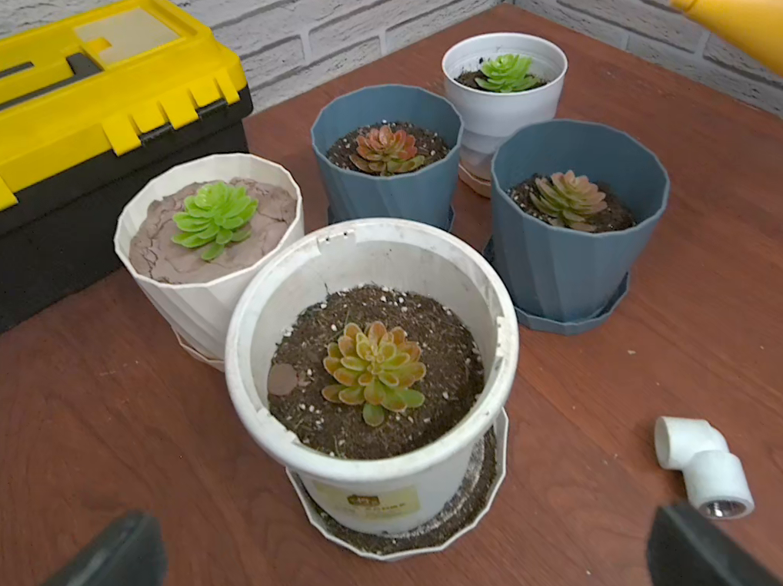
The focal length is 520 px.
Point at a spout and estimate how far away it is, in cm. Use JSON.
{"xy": [762, 15], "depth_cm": 26.8}
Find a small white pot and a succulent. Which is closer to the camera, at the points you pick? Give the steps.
Small white pot: pixel (198, 306), depth ≈ 36.6 cm
Succulent: pixel (372, 361), depth ≈ 30.8 cm
Depths: 30.8 < 36.6
Closer to the camera: succulent
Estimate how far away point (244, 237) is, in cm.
40.0
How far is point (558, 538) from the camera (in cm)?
35.1
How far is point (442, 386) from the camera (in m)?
0.322
